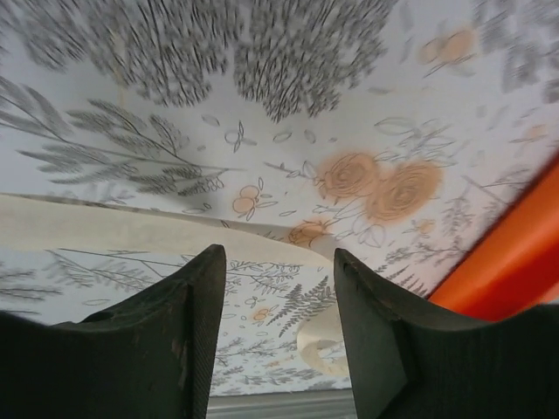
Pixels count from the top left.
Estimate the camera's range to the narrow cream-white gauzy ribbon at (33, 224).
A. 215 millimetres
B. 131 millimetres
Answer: B.
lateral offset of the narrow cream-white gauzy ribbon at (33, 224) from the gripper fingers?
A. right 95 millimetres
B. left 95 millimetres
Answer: B.
